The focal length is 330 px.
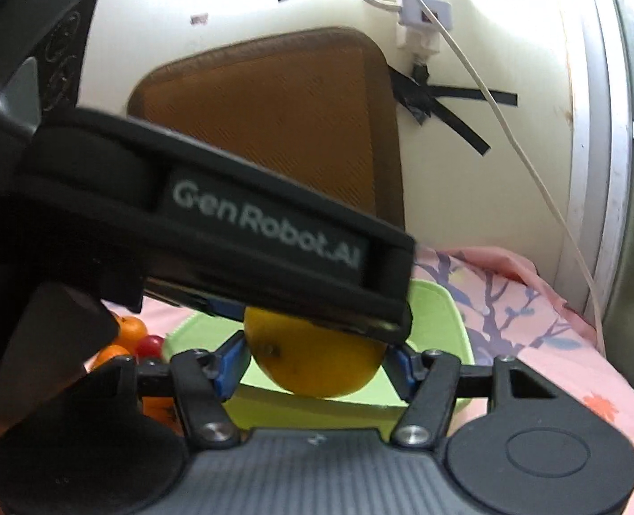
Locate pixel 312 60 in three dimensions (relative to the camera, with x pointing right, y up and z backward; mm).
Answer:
(-5, 243, -359)

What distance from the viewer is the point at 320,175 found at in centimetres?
39.9

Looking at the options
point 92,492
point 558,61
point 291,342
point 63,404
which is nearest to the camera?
point 92,492

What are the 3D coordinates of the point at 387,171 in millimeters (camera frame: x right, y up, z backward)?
(86, 105, -389)

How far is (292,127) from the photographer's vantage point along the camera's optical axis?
386mm

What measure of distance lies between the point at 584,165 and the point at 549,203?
7.91 inches

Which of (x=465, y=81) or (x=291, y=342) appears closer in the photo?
(x=291, y=342)

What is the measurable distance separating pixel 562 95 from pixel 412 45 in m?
0.243

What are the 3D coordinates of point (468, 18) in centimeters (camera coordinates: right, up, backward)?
(20.8, 32.4, -32.9)

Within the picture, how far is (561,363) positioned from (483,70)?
0.366m

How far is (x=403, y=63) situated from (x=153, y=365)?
420 mm

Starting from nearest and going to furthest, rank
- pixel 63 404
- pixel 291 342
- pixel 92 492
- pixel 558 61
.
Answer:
pixel 92 492 < pixel 63 404 < pixel 291 342 < pixel 558 61

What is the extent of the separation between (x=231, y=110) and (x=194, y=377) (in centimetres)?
38.9

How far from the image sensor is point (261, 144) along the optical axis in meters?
0.397

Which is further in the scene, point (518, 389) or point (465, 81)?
point (465, 81)

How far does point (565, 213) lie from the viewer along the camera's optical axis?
0.389 meters

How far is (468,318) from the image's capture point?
0.997 ft

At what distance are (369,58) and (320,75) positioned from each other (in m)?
0.065

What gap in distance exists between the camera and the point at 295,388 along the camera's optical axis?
11.3 cm

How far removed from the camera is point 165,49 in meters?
0.386

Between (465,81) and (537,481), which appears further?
(465,81)

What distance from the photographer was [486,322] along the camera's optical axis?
299 mm

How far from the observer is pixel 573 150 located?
1.171 feet
